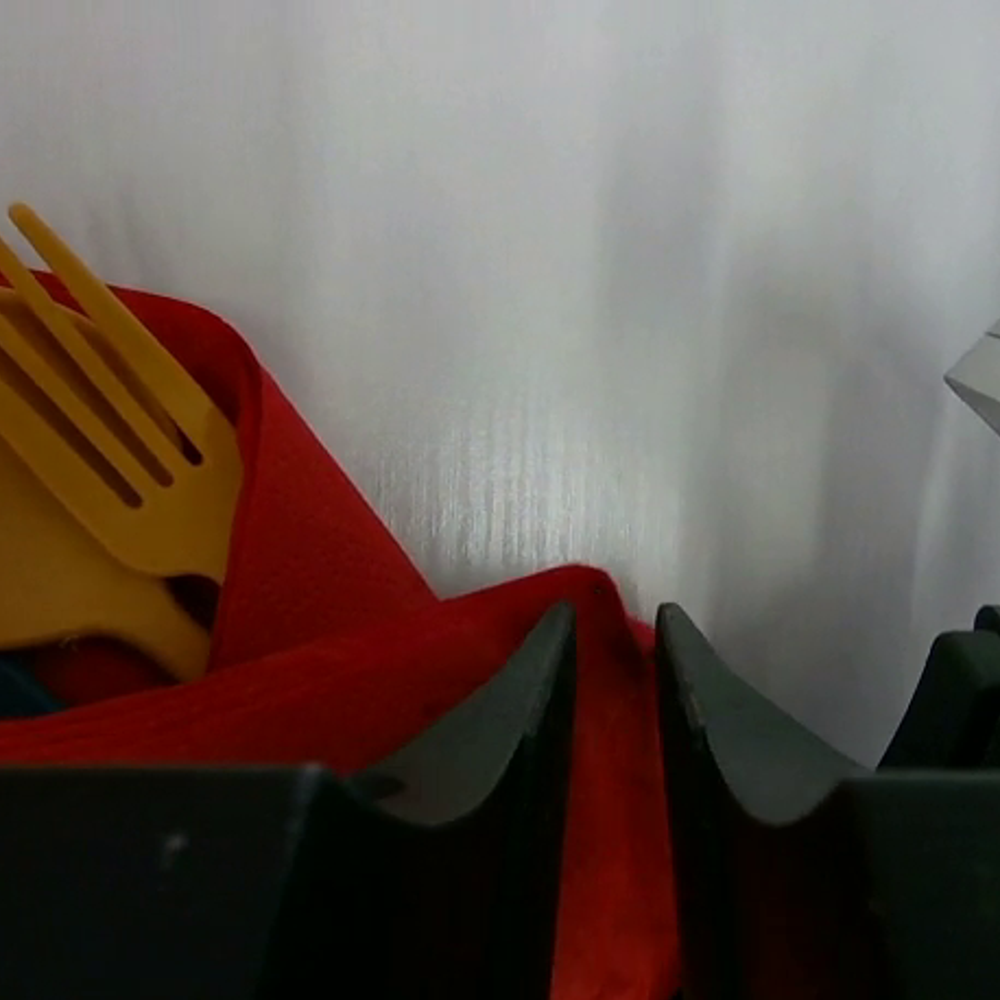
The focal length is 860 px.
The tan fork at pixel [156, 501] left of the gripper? Yes
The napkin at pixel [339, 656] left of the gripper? Yes
